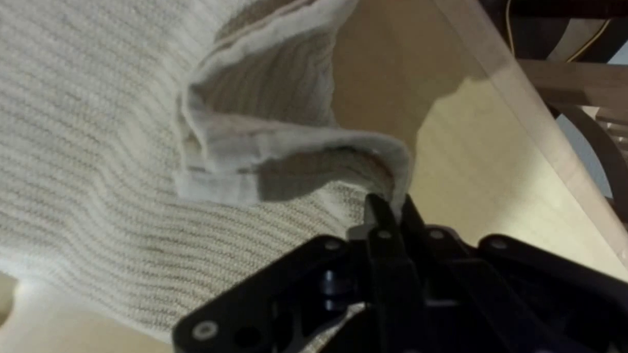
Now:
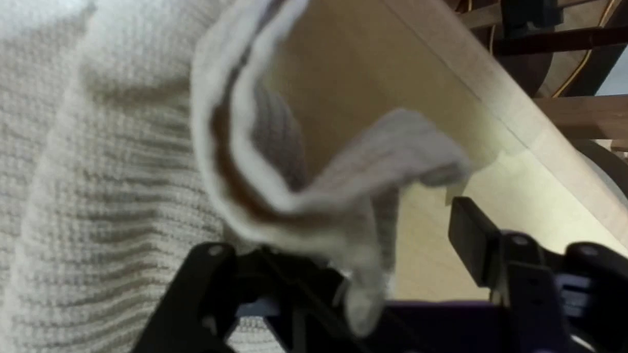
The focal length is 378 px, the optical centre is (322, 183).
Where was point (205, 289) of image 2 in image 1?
on the gripper
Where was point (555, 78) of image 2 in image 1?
[567, 47]
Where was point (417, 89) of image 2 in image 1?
[404, 21]
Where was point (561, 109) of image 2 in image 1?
[553, 73]
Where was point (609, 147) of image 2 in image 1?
[594, 116]
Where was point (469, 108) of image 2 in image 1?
[448, 45]
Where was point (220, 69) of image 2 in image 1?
out of view
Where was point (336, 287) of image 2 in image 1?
on the gripper
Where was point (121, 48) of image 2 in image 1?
out of view
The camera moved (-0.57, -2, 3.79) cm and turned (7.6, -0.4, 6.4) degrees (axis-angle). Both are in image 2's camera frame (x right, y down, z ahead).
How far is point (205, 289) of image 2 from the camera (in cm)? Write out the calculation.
In image 1: it moves with the camera, so can't triangulate
Estimated depth: about 9.8 cm
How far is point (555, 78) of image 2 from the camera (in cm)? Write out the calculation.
In image 1: (567, 47)
Lens distortion: small
With the camera's turn undone = (567, 47) rotated by (-7.6, 0.4, -6.4) degrees = (547, 76)
Shift in x = 547 - 555 = -8 px, too small to triangulate
Estimated depth: about 126.9 cm
